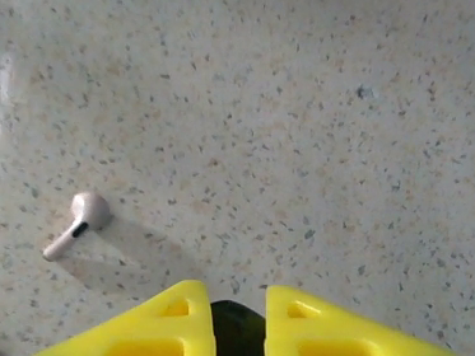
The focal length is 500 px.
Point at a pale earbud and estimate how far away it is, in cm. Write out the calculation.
Position in the image: (88, 207)
Edge pixels: (43, 257), (103, 197)
Apparent size = sqrt((103 - 43)**2 + (257 - 197)**2) = 85 px
Real size ~ 3.3 cm
Distance = focal length * real size / apparent size = 500 * 3.3 / 85 = 19.4 cm
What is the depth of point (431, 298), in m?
0.210
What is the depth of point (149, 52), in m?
0.237
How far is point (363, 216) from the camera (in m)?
0.219
